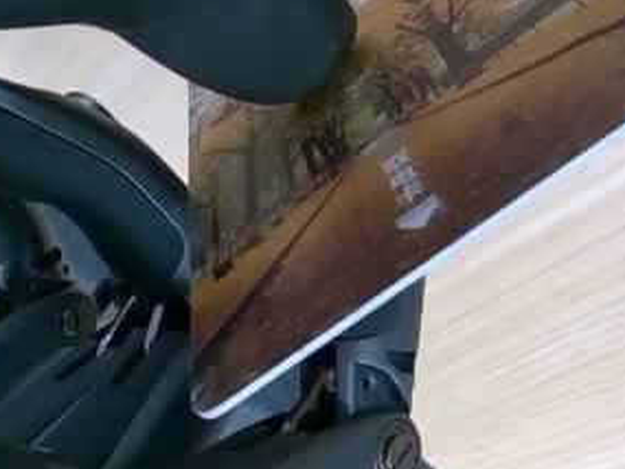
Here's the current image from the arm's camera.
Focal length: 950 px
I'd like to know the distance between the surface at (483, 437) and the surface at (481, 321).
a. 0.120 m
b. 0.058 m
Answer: b.
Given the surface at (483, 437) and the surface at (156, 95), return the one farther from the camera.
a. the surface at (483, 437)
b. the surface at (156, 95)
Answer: a.
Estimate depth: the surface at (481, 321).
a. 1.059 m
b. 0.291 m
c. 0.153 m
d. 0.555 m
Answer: b.
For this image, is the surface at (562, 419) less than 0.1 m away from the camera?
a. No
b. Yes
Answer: a.
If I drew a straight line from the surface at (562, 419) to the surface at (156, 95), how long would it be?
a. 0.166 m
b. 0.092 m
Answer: a.
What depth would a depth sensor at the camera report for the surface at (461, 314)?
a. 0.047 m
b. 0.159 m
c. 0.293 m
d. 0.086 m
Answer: c.
